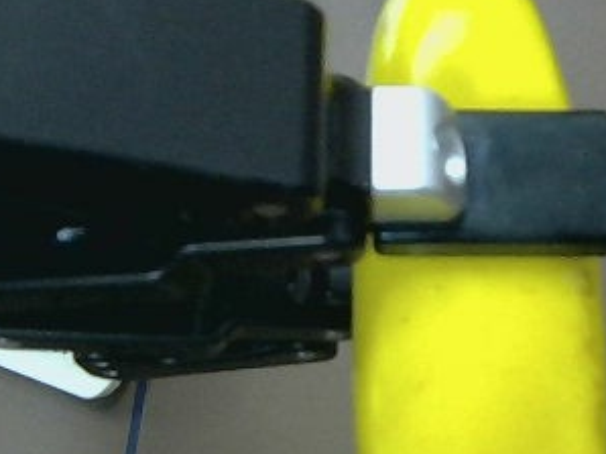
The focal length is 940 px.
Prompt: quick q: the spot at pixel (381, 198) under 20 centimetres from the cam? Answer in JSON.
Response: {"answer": true}

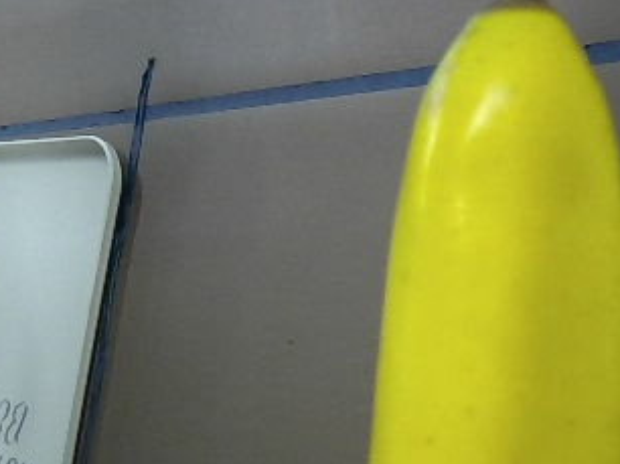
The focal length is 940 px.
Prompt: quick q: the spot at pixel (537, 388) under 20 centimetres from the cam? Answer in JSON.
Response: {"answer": true}

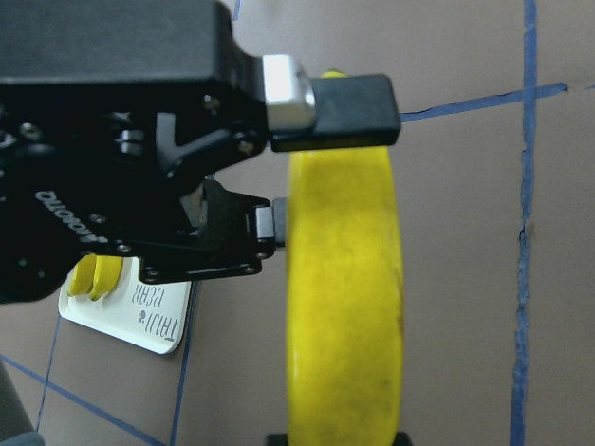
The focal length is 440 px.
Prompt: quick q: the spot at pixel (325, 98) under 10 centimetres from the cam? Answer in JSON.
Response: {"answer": false}

